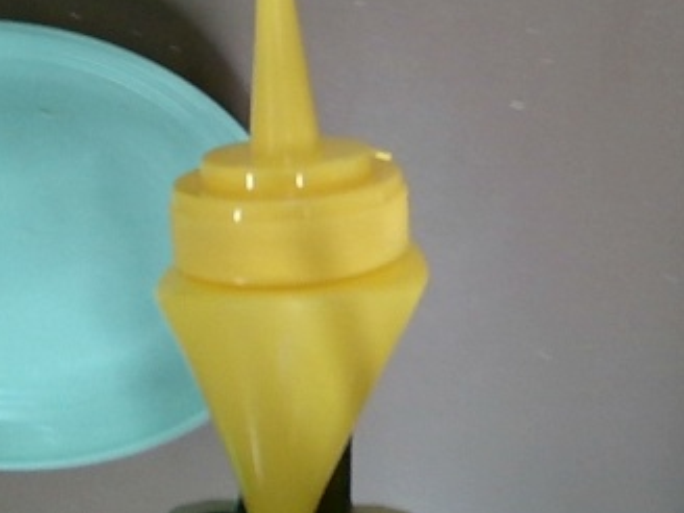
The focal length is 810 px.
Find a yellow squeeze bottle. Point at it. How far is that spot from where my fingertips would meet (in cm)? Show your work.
Where the fingertips would meet: at (311, 475), depth ≈ 16.4 cm
Yellow squeeze bottle: at (290, 290), depth ≈ 12.0 cm
Ahead = object depth - fingertip depth = 12.0 - 16.4 = -4.4 cm
Right of the fingertips ≈ 0.0 cm
Down from the fingertips ≈ -4.3 cm
Straight-line distance = √(ahead² + right² + down²) = √((-4.4)² + 0.0² + (-4.3)²) = 6.2 cm
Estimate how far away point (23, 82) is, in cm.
26.1
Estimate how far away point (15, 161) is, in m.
0.279
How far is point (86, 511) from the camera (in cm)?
39.8
